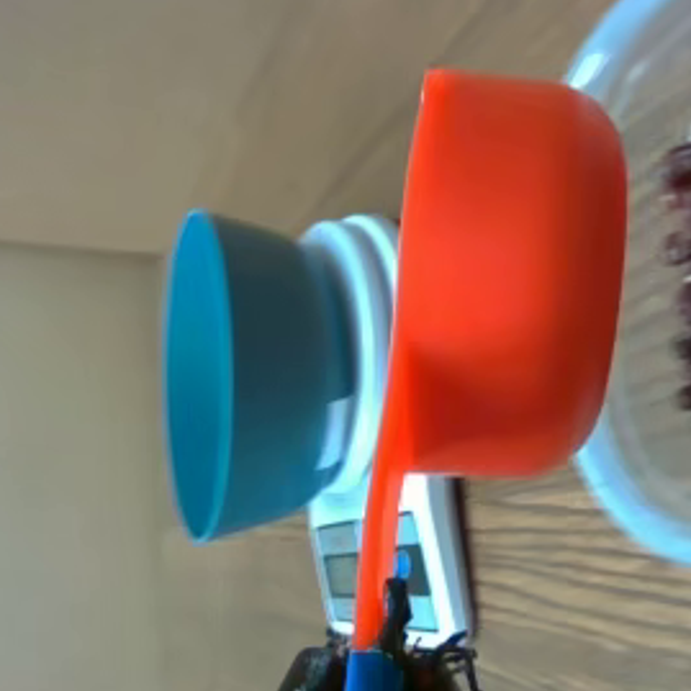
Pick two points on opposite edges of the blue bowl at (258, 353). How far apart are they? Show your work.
Actual span ≈ 13.6 cm
Edge pixels: (259, 229), (259, 522)
Span in pixels = 522 − 229 = 293 px
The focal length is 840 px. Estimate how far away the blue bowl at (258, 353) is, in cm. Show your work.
Depth = focal length × actual span ÷ span in pixels = 840 × 13.6 ÷ 293 = 39.0 cm
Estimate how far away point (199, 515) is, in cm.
44.7
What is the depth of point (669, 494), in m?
0.168
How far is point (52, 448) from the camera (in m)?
1.093
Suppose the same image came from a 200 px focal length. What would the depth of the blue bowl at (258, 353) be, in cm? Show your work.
Depth = focal length × actual span ÷ span in pixels = 200 × 13.6 ÷ 293 = 9.3 cm
